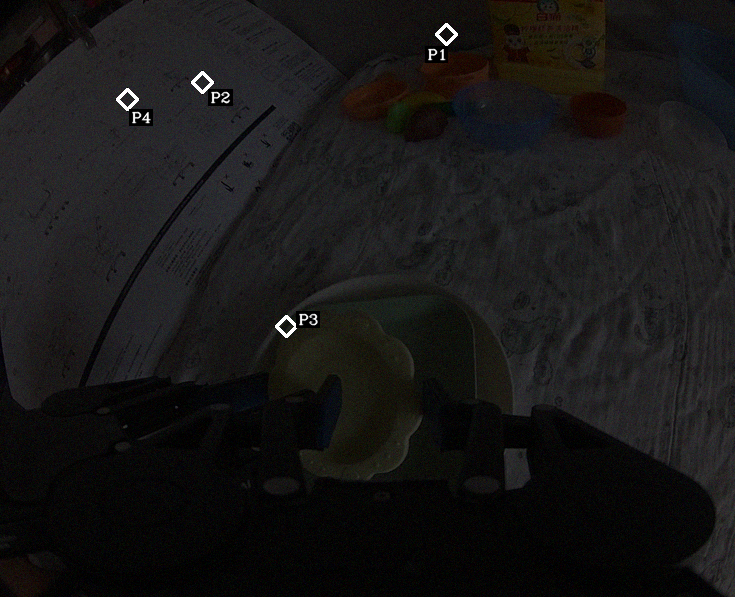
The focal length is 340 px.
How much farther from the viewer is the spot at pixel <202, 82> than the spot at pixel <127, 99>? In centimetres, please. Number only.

6.7

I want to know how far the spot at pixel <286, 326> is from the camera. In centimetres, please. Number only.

25.9

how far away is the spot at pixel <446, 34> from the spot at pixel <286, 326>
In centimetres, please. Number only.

54.4

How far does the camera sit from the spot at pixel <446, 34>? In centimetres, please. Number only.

44.3

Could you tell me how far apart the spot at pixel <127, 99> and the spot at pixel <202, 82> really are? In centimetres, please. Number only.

12.6

